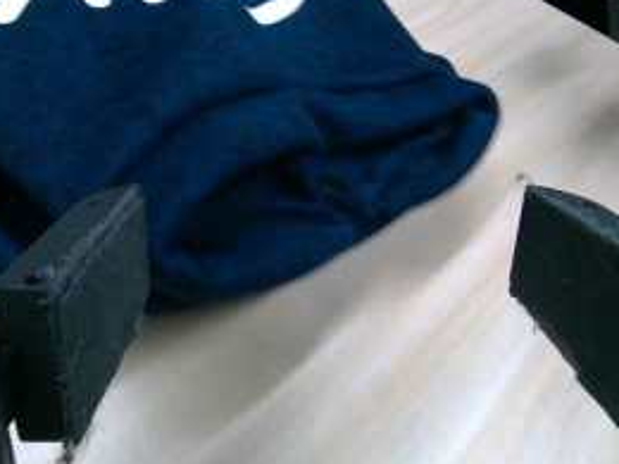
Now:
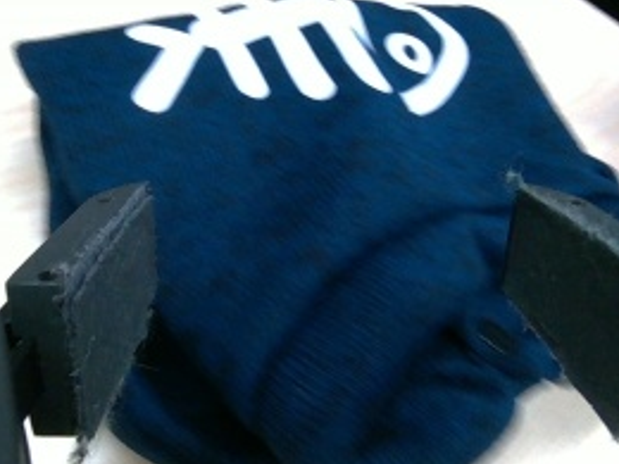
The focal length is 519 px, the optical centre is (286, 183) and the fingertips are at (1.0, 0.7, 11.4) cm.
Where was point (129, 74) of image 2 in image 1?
out of view
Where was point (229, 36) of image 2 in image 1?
out of view
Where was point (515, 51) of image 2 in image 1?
out of view
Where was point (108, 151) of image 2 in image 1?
out of view
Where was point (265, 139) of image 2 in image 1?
[109, 38]
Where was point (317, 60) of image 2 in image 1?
out of view
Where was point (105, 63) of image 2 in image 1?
out of view
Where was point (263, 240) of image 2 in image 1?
[103, 107]
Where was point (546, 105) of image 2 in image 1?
[386, 12]
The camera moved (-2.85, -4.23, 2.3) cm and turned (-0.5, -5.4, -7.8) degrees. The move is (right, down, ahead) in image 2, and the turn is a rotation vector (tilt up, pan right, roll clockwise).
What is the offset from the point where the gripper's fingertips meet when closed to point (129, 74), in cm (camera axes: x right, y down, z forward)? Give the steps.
Same point in image 1: out of view, so can't triangulate
Depth ~ 15.3 cm
Right of the camera = (x - centre x) * depth / focal length = (129 - 286) * 15.3 / 519 = -4.6 cm
Down from the camera = (y - centre y) * depth / focal length = (74 - 183) * 15.3 / 519 = -3.2 cm
Offset = (right, down, depth) - fingertips = (-4.6, -3.2, 15.3) - (1.0, 0.7, 11.4) = (-5.6, -3.9, 3.9) cm
Between the fingers? no
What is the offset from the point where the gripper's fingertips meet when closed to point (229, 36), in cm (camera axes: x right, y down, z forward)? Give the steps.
Same point in image 1: out of view, so can't triangulate
Depth ~ 17.0 cm
Right of the camera = (x - centre x) * depth / focal length = (229 - 286) * 17.0 / 519 = -1.9 cm
Down from the camera = (y - centre y) * depth / focal length = (36 - 183) * 17.0 / 519 = -4.8 cm
Offset = (right, down, depth) - fingertips = (-1.9, -4.8, 17.0) - (1.0, 0.7, 11.4) = (-2.9, -5.5, 5.6) cm
Between the fingers? no
